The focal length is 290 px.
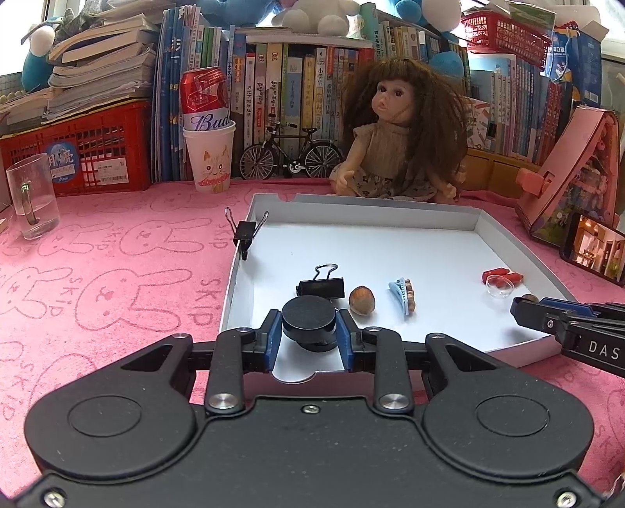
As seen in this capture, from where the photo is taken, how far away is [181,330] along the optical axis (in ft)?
0.61

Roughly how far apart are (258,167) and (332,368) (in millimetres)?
365

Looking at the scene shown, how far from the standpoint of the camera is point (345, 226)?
336 millimetres

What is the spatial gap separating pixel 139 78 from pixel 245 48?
174 mm

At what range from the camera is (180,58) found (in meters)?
0.34

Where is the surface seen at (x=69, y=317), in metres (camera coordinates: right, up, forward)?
(-0.197, -0.058, 0.172)

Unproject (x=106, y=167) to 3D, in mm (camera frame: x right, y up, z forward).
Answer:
(-341, 133, 386)

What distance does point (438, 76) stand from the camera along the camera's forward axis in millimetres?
322

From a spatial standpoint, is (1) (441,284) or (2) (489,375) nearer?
(2) (489,375)

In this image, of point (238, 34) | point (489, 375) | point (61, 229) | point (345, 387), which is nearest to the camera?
point (489, 375)

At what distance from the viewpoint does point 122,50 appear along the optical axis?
0.30 metres

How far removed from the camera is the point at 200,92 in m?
0.32

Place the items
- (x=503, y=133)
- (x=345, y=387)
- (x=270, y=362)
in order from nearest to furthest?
(x=270, y=362)
(x=345, y=387)
(x=503, y=133)

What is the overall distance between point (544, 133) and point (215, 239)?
0.74 meters

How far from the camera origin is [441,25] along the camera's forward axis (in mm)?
417

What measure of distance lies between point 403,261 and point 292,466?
10.28 inches

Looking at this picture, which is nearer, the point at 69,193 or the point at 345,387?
the point at 345,387

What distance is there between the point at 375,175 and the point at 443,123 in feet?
0.42

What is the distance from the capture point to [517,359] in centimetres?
15.5

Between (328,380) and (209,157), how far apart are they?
1.114 feet

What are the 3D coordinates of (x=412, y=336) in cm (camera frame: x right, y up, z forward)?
(7.4, -6.6, 19.8)

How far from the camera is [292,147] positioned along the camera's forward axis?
1.530ft

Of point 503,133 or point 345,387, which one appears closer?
point 345,387
